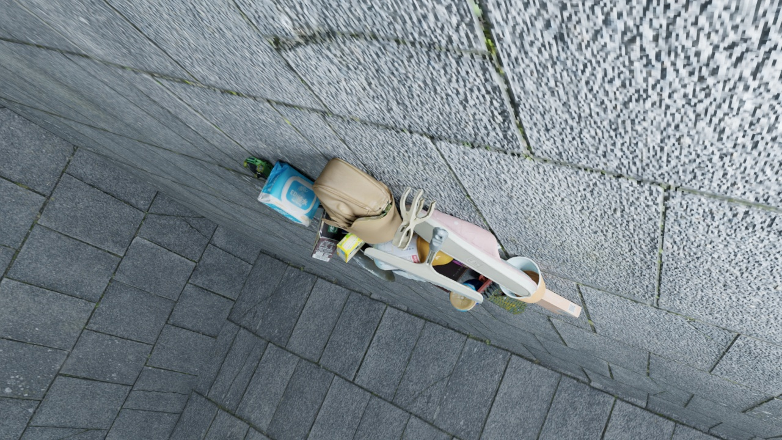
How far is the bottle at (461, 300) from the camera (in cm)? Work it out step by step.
Opposite edges: (452, 305), (482, 282)
Actual size across the line of sight ≈ 9.3 cm
Size in pixels = √((482 − 452)² + (305 − 282)²) = 38 px
Focal length ≈ 560 px
Depth = focal length × actual size / size in pixels = 560 × 9.3 / 38 = 137.1 cm
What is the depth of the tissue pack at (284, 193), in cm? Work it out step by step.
Opposite edges: (266, 179), (317, 209)
Actual size across the line of sight ≈ 12.2 cm
Size in pixels = √((317 − 266)² + (209 − 179)²) = 59 px
Depth = focal length × actual size / size in pixels = 560 × 12.2 / 59 = 115.8 cm
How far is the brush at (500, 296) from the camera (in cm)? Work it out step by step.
Opposite edges: (477, 279), (525, 309)
Actual size across the line of sight ≈ 13.3 cm
Size in pixels = √((525 − 477)² + (309 − 279)²) = 57 px
Depth = focal length × actual size / size in pixels = 560 × 13.3 / 57 = 130.7 cm
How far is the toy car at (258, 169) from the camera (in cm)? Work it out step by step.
Opposite edges: (244, 160), (270, 173)
Actual size across the line of sight ≈ 6.1 cm
Size in pixels = √((270 − 244)² + (173 − 160)²) = 29 px
Depth = focal length × actual size / size in pixels = 560 × 6.1 / 29 = 117.8 cm
